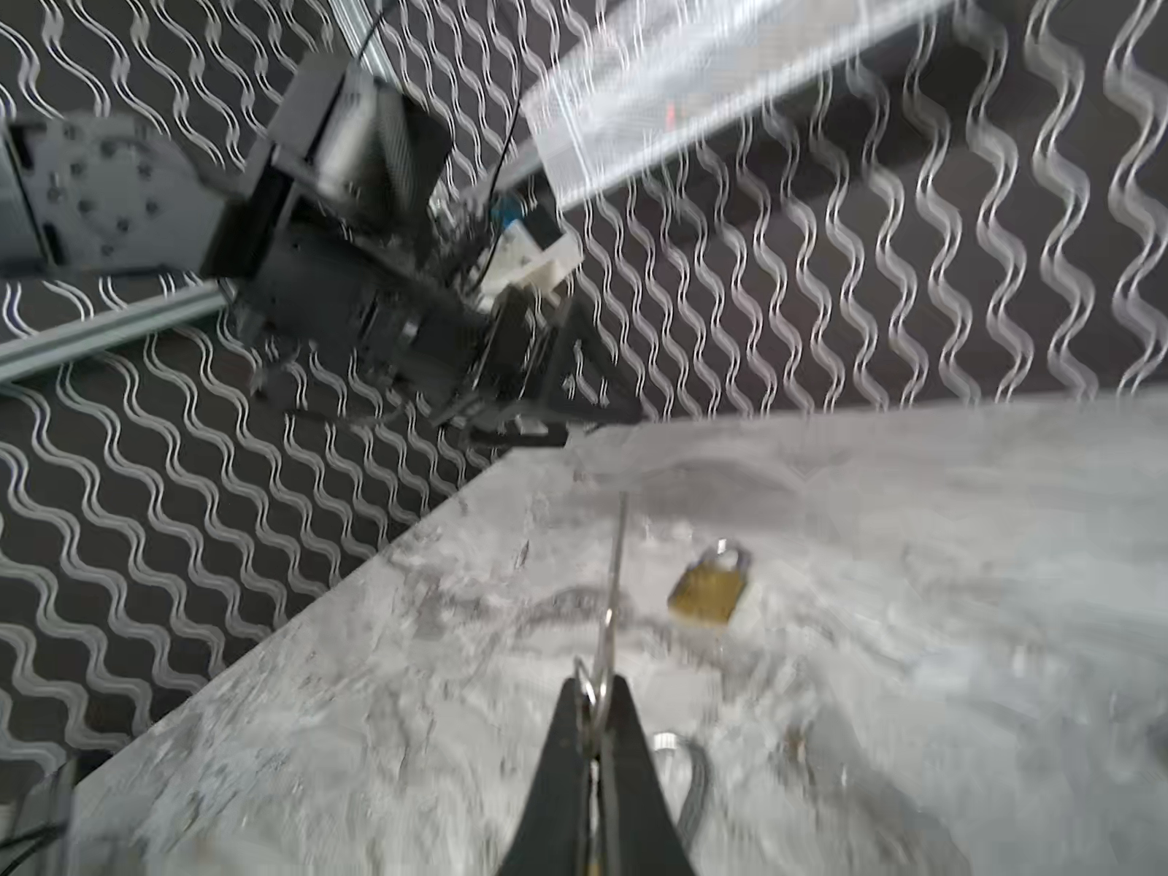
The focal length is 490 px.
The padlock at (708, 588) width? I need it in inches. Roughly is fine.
2 inches.
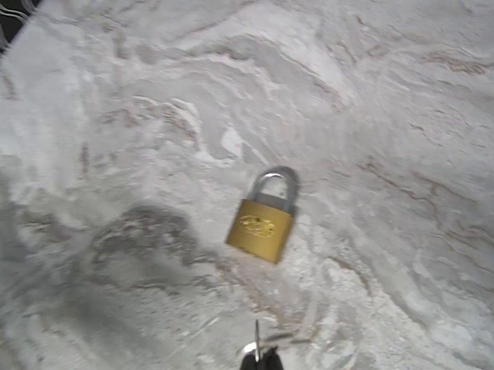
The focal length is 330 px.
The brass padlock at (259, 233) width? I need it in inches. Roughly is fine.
2 inches.
